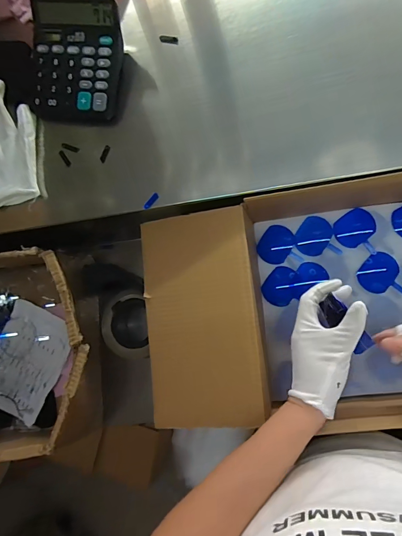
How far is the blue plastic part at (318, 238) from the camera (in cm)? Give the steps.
Edge pixels: (297, 249), (340, 249)
Actual size ~ 6.5 cm
Apparent size = 340 - 297 = 43 px
Focal length ~ 350 px
Distance from the camera = focal length * actual size / apparent size = 350 * 6.5 / 43 = 52.9 cm
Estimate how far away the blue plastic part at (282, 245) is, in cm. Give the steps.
Edge pixels: (257, 243), (302, 260)
Actual size ~ 7.5 cm
Apparent size = sqrt((302 - 257)**2 + (260 - 243)**2) = 48 px
Distance from the camera = focal length * actual size / apparent size = 350 * 7.5 / 48 = 54.7 cm
